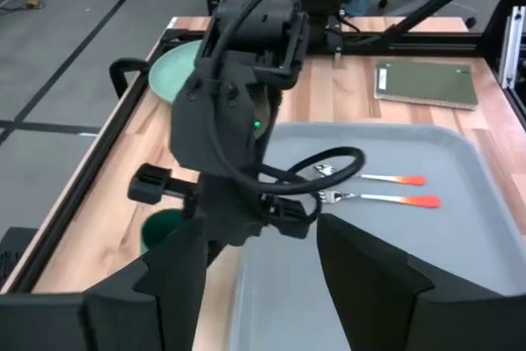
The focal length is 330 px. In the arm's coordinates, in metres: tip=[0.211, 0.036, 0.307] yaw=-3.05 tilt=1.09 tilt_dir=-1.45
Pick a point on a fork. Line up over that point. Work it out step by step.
Fork: at (332, 197)
Where the gripper would land: below the picture
Gap right in the picture ≈ 0.123 m
Gap up in the picture ≈ 0.250 m
Picture right, in the arm's axes = (cos(yaw), sin(yaw)) = (cos(-3.05), sin(-3.05)) = (-0.996, -0.091)
Picture up, in the arm's axes = (-sin(yaw), cos(yaw)) = (0.091, -0.996)
Move = gap right · picture right + gap up · picture up = 0.123 · (-0.996, -0.091) + 0.250 · (0.091, -0.996) = (-0.100, -0.260) m
Target = tip + move = (0.211, 0.036) + (-0.100, -0.260) = (0.111, -0.224) m
Distance to move = √((-0.100)² + (-0.260)²) = 0.279 m
Already lined up (within 0.02 m)? 0.279 ≥ 0.02, so no
